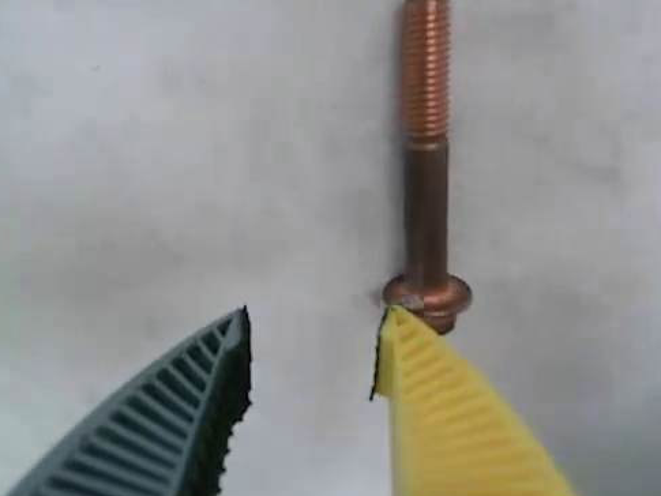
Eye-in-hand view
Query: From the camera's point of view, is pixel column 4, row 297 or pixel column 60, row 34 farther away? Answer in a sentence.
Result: My answer is pixel column 4, row 297.
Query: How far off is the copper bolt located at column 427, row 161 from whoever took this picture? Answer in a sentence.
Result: Its depth is about 13.6 cm.
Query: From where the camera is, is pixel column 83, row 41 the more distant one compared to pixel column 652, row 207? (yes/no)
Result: no
